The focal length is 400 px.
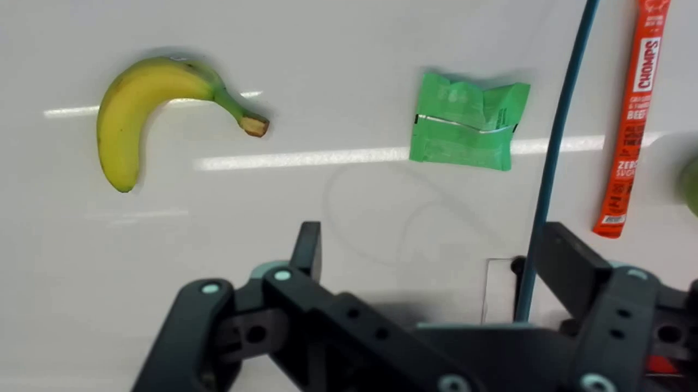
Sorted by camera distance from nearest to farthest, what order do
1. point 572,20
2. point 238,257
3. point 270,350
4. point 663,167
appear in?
point 270,350
point 572,20
point 663,167
point 238,257

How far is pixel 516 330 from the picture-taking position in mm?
96

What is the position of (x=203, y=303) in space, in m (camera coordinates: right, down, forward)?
(-0.038, 0.027, 0.102)

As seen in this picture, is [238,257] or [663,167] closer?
[663,167]

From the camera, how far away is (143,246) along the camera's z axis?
48.8cm

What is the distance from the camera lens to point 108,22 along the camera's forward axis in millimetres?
391

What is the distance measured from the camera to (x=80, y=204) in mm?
474

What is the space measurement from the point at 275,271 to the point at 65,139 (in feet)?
1.47

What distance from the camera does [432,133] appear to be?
39.5cm

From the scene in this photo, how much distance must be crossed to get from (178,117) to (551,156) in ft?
1.18

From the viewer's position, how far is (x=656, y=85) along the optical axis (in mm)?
367

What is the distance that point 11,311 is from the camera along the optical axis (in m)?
0.55

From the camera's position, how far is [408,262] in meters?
0.46

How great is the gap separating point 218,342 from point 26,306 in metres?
0.62

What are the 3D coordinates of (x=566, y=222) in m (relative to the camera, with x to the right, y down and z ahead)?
(0.229, 0.027, 0.425)

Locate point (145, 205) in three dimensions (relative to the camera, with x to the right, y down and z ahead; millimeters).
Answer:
(-240, 9, 466)

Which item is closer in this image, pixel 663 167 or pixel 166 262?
pixel 663 167

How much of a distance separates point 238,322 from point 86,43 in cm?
41.9

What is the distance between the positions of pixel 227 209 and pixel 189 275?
10.9 centimetres

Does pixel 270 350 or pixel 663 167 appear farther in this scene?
pixel 663 167

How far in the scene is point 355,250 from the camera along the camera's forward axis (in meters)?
0.46

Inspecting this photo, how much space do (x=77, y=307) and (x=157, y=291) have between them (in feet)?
0.41

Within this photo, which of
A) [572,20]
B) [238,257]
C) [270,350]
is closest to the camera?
[270,350]
